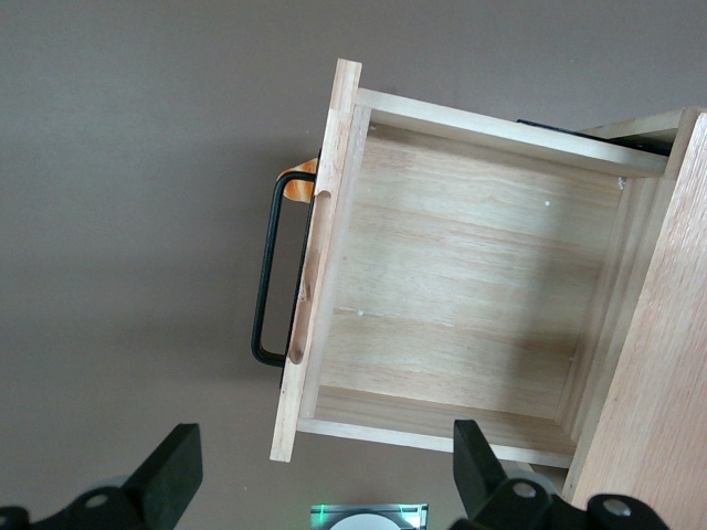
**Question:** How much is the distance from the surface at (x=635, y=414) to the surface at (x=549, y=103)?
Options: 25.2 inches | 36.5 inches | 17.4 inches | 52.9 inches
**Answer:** 17.4 inches

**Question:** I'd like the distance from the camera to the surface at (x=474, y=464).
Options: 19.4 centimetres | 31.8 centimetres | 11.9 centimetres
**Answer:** 11.9 centimetres

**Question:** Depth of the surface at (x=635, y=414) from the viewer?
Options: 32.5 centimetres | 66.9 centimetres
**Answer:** 32.5 centimetres

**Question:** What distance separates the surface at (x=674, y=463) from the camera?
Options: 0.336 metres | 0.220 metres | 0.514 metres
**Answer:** 0.336 metres

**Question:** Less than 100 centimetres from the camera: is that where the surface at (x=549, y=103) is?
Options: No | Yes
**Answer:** Yes

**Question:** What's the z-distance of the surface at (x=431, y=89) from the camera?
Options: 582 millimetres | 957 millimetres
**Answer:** 582 millimetres

